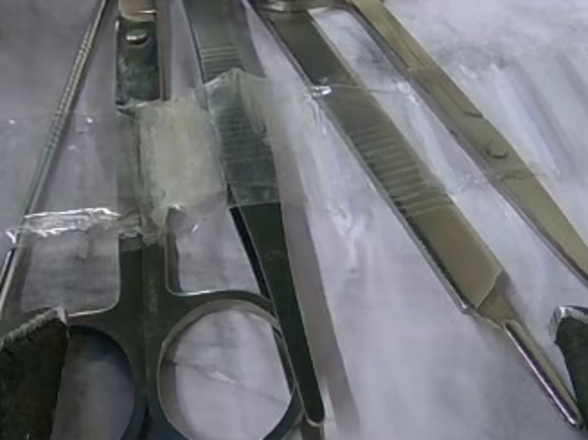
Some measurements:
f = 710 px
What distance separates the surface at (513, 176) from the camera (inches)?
4.7 inches
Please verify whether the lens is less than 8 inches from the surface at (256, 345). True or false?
true
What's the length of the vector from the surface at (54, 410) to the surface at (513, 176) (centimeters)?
8.0 centimeters
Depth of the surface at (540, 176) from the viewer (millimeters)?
118 millimeters
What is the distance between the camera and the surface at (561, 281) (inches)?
4.1 inches
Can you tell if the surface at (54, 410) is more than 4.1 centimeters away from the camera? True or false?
true
